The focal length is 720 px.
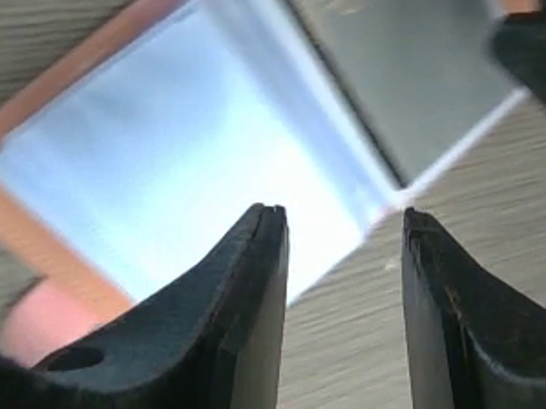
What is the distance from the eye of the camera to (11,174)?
17.3 cm

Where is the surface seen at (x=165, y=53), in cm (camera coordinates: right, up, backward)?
(-2.5, 3.6, -17.3)

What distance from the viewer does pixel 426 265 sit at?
107mm

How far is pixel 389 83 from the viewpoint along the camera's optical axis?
20.8cm

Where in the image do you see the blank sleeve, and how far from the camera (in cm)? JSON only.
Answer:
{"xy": [167, 161], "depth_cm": 18.6}

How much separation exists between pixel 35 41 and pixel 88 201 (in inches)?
1.60

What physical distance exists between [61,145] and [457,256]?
0.338ft

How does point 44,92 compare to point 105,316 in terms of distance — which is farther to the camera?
point 105,316

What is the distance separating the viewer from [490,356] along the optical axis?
0.069 m

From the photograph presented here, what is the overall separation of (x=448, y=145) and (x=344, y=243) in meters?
0.047

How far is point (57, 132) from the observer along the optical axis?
0.172 meters

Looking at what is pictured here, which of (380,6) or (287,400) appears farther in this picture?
(287,400)

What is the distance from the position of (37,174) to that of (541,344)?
0.132m

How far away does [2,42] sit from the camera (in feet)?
0.536

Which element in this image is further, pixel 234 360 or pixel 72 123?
pixel 72 123

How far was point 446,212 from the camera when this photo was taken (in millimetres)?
246

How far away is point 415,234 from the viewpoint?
0.124 m

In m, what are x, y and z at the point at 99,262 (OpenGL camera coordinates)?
(-0.044, -0.014, -0.191)
